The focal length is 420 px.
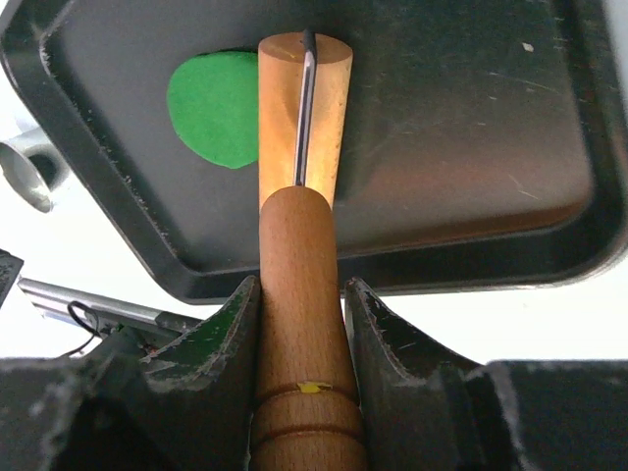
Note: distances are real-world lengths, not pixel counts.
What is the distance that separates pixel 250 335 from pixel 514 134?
0.443 ft

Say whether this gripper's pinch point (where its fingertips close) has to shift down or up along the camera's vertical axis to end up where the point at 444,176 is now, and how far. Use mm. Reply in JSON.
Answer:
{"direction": "up", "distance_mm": 46}

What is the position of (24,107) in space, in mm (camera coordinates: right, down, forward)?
(-237, -105, 339)

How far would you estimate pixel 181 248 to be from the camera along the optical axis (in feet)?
1.132

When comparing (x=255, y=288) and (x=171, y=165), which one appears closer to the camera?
(x=255, y=288)

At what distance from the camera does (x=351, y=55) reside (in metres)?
0.176

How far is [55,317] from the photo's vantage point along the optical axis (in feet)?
2.024

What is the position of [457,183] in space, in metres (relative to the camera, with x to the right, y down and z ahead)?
(0.067, -0.025, 0.198)

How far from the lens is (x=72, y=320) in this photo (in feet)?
1.910

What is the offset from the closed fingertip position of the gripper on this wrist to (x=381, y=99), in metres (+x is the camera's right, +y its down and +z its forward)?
(0.033, -0.080, 0.042)

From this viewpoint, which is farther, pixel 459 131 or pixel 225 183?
pixel 225 183

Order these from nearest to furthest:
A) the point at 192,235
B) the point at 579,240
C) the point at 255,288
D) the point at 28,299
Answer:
the point at 255,288 → the point at 579,240 → the point at 192,235 → the point at 28,299

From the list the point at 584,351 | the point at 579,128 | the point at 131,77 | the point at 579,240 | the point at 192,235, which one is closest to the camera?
the point at 579,128

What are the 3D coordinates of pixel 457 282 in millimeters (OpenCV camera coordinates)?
(77, 25, 229)

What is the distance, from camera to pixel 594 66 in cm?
14.7

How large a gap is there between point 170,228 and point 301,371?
0.863 ft

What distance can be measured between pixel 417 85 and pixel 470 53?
0.97 inches

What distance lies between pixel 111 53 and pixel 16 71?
3.38 inches

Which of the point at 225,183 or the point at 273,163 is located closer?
the point at 273,163

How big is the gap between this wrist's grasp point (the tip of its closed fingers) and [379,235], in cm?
9.9

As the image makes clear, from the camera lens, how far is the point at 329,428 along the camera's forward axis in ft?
0.302

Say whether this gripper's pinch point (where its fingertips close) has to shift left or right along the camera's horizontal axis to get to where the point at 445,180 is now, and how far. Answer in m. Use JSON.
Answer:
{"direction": "right", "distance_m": 0.064}

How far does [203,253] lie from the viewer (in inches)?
13.26

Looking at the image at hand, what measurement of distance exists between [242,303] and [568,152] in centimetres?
14.0

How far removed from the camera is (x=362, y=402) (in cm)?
11.1

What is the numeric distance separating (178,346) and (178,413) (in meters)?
0.036

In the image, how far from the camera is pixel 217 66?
0.718ft
